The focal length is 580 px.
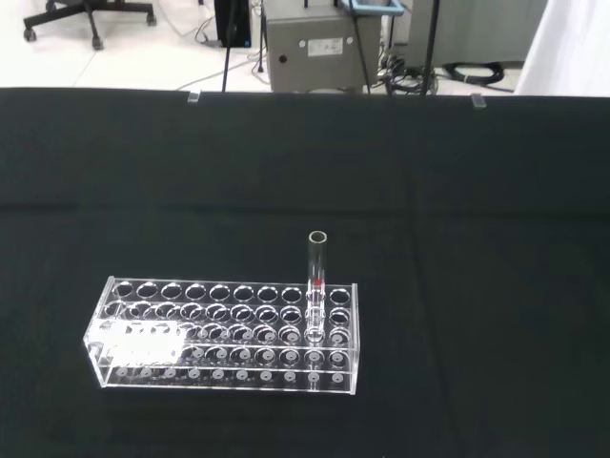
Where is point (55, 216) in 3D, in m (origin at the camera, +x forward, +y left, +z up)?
(0.770, 0.330, 0.018)

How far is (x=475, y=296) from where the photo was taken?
67.8 centimetres

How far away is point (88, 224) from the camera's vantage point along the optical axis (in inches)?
29.85

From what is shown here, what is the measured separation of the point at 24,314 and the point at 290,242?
1.027 ft

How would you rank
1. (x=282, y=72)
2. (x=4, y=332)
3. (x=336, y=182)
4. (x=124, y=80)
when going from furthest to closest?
1. (x=124, y=80)
2. (x=282, y=72)
3. (x=336, y=182)
4. (x=4, y=332)

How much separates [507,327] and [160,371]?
0.372 meters

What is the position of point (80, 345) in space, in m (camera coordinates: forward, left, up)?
(0.613, 0.237, -0.121)

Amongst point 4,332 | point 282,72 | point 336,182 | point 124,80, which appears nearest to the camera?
point 4,332

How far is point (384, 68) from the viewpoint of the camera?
7.761 ft

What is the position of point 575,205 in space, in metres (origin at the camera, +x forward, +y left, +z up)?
(0.813, -0.370, 0.034)

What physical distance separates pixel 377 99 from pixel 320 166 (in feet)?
0.771

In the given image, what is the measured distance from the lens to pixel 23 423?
54.4 centimetres

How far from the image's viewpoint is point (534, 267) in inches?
28.19

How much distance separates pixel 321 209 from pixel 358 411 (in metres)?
0.311

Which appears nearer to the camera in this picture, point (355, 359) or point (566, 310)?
point (355, 359)

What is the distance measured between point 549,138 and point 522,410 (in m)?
0.530

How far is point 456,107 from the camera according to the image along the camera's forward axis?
1018 millimetres

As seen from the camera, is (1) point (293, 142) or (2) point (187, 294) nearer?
(2) point (187, 294)

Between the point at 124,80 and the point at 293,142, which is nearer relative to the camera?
the point at 293,142

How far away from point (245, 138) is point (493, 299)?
461 mm

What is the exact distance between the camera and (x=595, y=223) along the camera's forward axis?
0.783m

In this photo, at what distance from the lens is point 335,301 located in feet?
1.939

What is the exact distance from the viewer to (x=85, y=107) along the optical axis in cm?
99.0
